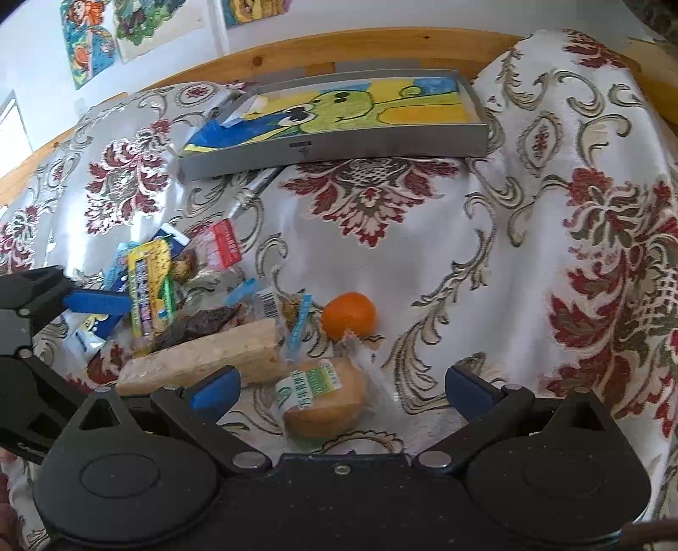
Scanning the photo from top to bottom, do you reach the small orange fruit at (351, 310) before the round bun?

Yes.

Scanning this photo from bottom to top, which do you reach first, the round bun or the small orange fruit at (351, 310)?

The round bun.

